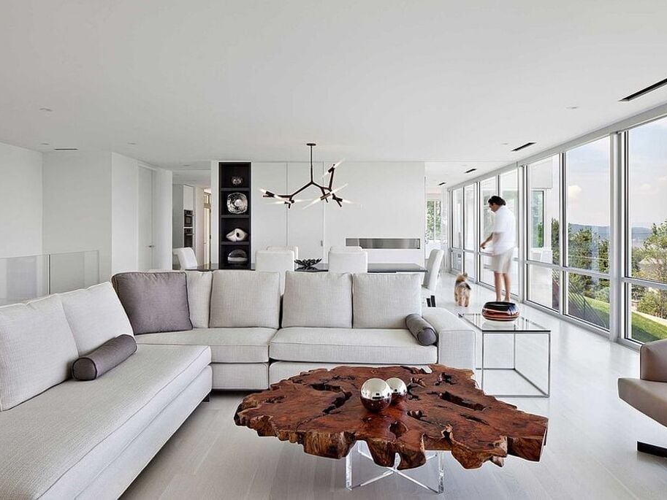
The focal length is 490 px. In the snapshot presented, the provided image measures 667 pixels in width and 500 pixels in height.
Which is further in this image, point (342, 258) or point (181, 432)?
point (342, 258)

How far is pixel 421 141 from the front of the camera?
21.9 feet

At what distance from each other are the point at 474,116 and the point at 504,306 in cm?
226

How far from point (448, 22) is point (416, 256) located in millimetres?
6169

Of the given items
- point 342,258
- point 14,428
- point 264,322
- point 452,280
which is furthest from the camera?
point 452,280

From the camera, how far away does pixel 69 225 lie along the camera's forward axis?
304 inches

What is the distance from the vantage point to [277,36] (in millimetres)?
3016

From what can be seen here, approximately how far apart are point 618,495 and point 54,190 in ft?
26.8

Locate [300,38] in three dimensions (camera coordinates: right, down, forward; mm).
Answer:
(-204, -1309, 3038)

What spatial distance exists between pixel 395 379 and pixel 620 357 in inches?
144

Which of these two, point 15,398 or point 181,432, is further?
point 181,432

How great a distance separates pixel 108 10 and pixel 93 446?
222cm

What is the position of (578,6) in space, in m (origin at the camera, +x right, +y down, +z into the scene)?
(1.29, -1.28, 2.60)

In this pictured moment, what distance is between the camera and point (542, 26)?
9.38 feet

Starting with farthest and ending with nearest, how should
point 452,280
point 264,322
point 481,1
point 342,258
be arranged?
point 452,280 > point 342,258 > point 264,322 > point 481,1

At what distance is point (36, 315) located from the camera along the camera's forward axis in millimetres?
2409

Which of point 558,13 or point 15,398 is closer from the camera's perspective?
point 15,398

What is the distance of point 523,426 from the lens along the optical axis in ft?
6.54

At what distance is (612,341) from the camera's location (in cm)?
549

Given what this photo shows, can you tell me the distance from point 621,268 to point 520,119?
77.8 inches

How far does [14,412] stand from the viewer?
2040 mm

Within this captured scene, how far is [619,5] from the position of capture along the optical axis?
260 centimetres

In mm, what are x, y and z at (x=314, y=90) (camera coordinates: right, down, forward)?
(-162, -1357, 4174)
